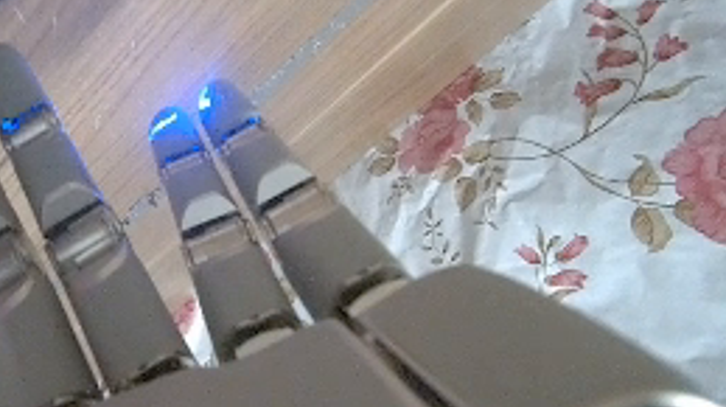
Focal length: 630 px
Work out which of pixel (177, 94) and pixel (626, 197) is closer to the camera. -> Pixel (177, 94)
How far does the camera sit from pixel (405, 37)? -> 443 millimetres
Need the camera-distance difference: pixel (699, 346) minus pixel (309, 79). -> 132 millimetres
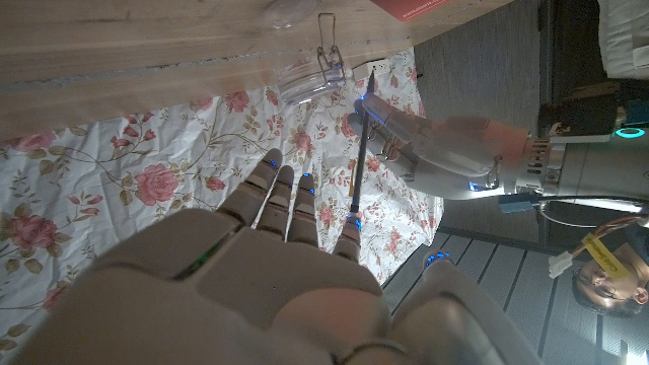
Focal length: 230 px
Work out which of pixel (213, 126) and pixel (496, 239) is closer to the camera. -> Pixel (213, 126)
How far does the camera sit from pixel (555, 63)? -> 1253 millimetres
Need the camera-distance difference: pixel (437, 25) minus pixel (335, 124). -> -184 millimetres
